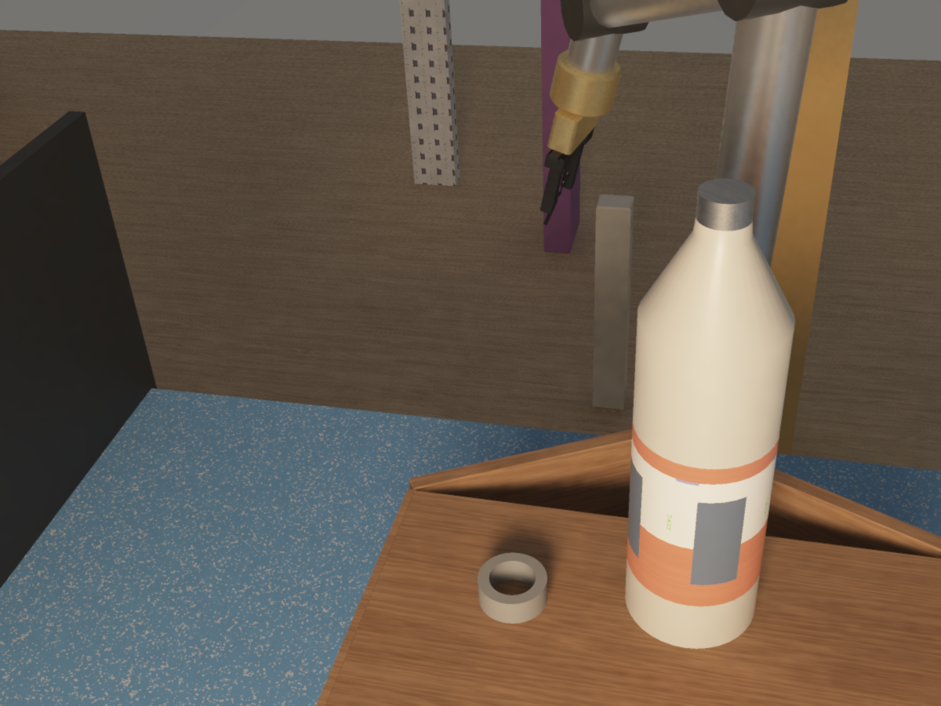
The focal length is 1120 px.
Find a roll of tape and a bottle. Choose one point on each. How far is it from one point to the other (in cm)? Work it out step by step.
Roll of tape: at (516, 603), depth ≈ 75.2 cm
Bottle: at (706, 427), depth ≈ 63.3 cm
Difference across the image ≈ 16.2 cm
Depth difference = 75.2 - 63.3 = 11.9 cm
Distance = √(difference across the image² + depth difference²) = √(16.2² + 11.9²) = 20.1 cm
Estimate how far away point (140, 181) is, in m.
4.137
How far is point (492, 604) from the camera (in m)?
0.759
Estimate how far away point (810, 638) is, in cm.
74.1
